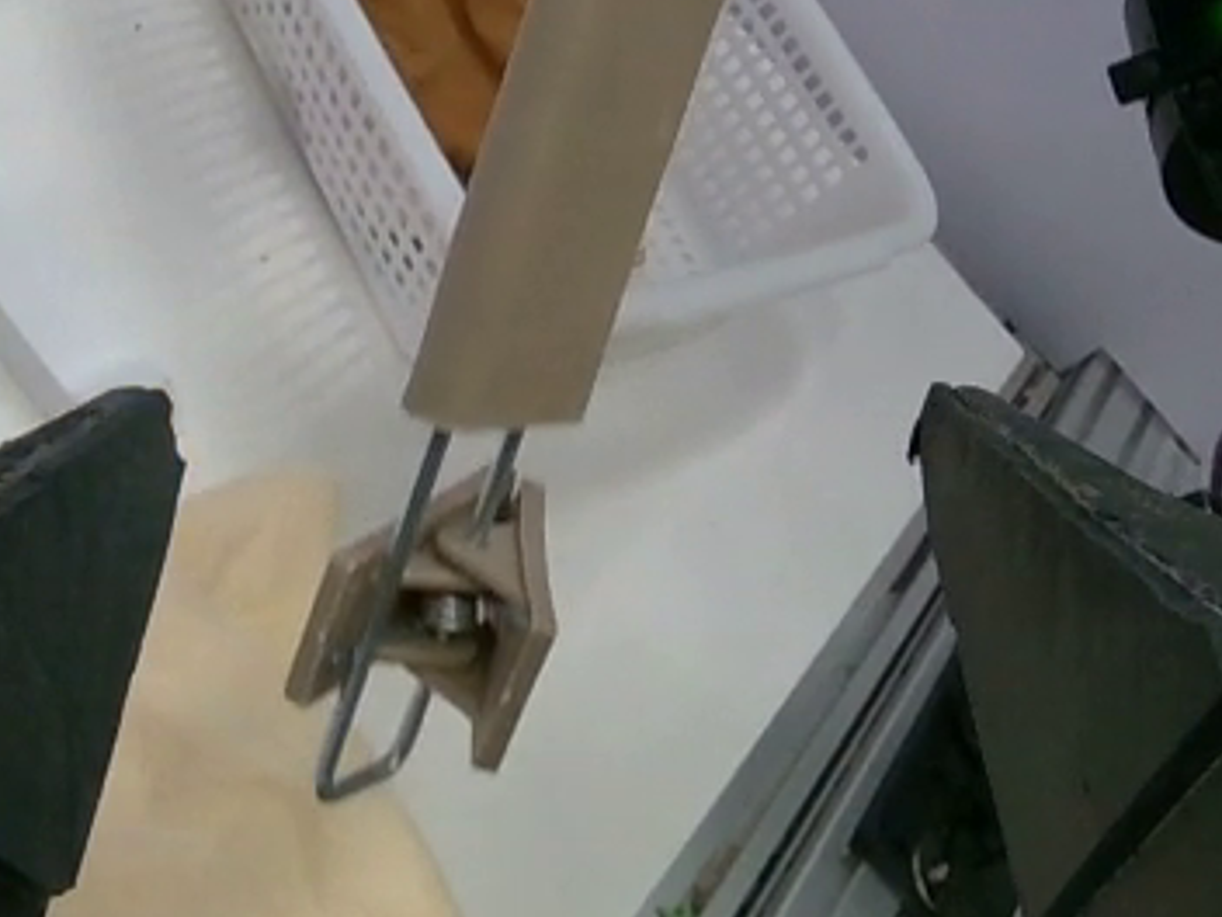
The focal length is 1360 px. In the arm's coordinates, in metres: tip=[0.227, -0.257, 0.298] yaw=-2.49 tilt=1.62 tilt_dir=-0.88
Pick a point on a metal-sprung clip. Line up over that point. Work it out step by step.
Metal-sprung clip: at (428, 633)
Spot straight below the gripper: (407, 553)
Error right in the picture ≈ 0.009 m
Error up in the picture ≈ -0.005 m
Picture right, in the arm's axes = (cos(yaw), sin(yaw)) = (cos(-2.49), sin(-2.49)) = (-0.795, -0.606)
Picture up, in the arm's axes = (-sin(yaw), cos(yaw)) = (0.606, -0.795)
Move = error right · picture right + error up · picture up = 0.009 · (-0.795, -0.606) + (-0.005) · (0.606, -0.795) = (-0.010, -0.001) m
New position = tip + move = (0.227, -0.257) + (-0.010, -0.001) = (0.217, -0.258) m
Length of the move = √((-0.010)² + (-0.001)²) = 0.010 m
Lined up before moving (within 0.02 m)? 0.010 < 0.02, so yes
